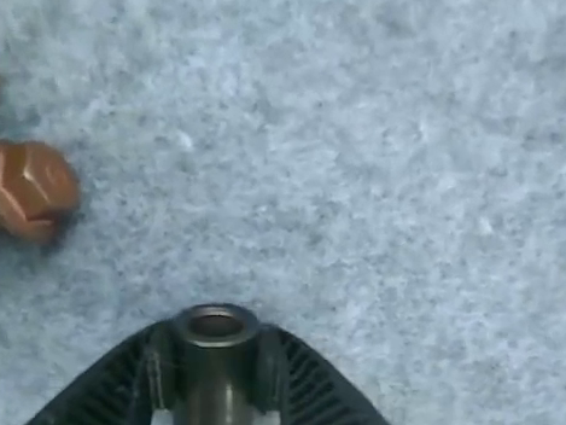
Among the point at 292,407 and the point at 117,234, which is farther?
the point at 117,234

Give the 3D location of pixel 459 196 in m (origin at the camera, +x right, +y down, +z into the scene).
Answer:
(0.035, -0.003, 0.111)

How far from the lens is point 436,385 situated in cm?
12.3

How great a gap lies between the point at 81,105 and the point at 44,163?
0.047ft

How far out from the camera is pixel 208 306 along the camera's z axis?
11.8cm

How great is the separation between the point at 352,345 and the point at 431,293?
2.1cm

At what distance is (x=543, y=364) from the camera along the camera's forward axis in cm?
11.9

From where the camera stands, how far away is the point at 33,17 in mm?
106

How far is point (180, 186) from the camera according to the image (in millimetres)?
113

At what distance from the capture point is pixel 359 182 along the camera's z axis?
111 millimetres

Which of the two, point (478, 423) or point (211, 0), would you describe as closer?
point (211, 0)

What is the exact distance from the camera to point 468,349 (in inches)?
4.71

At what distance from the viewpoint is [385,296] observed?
0.118m

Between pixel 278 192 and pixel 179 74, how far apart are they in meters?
0.030

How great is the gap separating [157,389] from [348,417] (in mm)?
39

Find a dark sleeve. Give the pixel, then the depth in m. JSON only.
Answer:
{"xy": [213, 402], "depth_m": 0.108}

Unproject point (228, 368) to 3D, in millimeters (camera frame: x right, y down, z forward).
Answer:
(-11, 31, 106)
